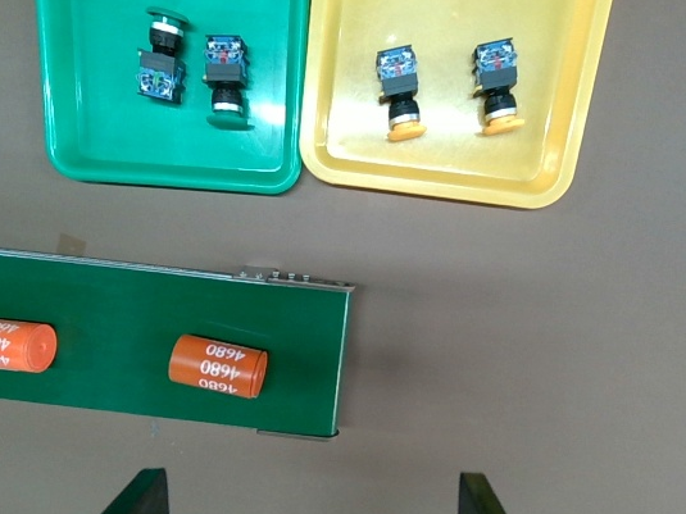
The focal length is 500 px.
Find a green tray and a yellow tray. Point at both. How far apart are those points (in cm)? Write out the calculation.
Green tray: pixel (109, 135), depth: about 50.5 cm
Yellow tray: pixel (522, 168), depth: about 50.0 cm
Offset in the image plane: about 42.2 cm
Depth offset = 50.5 - 50.0 = 0.5 cm
Distance = sqrt(offset in the image plane^2 + depth offset^2) = sqrt(42.2^2 + 0.5^2) = 42.2 cm
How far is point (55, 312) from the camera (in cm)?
47.7
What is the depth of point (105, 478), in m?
0.599
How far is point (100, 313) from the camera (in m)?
0.476
